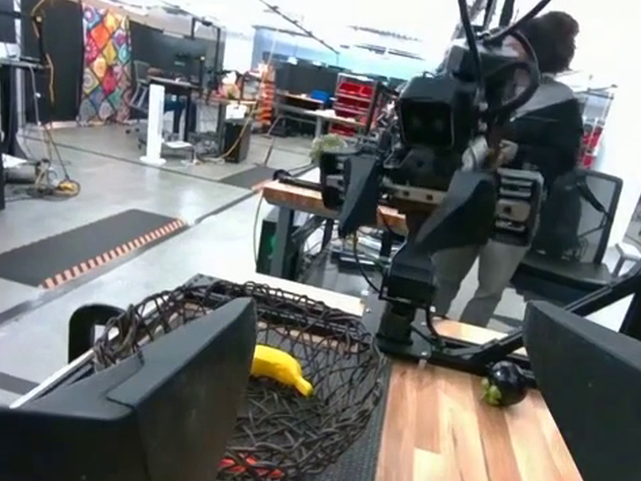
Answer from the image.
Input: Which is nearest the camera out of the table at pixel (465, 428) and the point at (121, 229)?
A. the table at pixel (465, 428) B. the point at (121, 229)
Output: A
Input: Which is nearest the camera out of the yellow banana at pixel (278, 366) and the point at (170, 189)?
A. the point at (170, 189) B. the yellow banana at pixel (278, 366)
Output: B
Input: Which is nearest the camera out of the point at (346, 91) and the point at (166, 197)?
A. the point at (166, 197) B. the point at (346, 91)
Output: A
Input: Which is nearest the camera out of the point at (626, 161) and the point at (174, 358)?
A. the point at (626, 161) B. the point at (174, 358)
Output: B
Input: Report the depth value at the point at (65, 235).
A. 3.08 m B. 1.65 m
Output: A
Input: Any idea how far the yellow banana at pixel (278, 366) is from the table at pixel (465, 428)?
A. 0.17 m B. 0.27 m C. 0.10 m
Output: B
